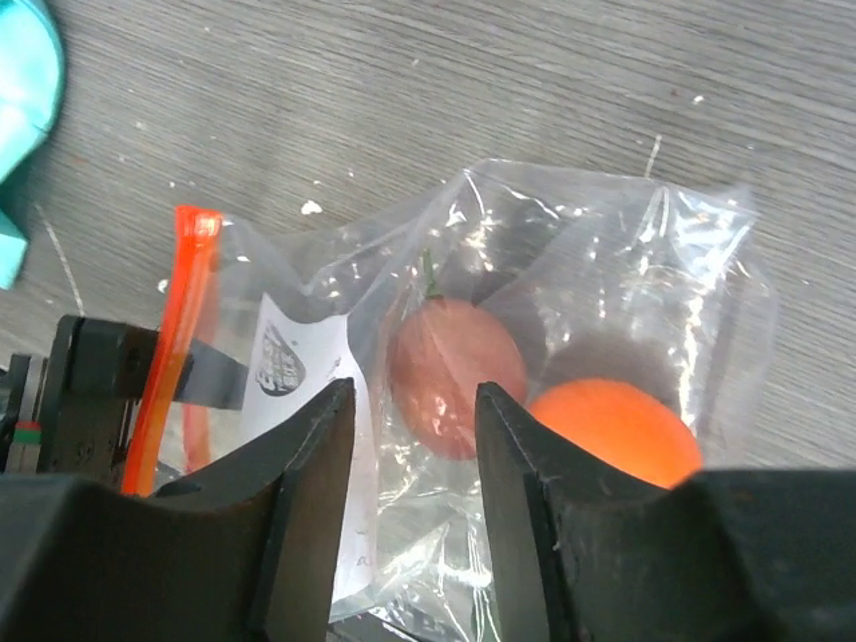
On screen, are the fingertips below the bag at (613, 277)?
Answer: yes
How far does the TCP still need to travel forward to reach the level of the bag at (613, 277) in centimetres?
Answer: 7.6
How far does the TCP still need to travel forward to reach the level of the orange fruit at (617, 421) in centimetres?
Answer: 1.1
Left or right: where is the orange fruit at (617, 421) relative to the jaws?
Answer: right
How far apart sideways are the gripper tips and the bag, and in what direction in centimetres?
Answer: 8.4 to the right
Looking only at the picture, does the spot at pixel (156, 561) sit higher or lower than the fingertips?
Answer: lower
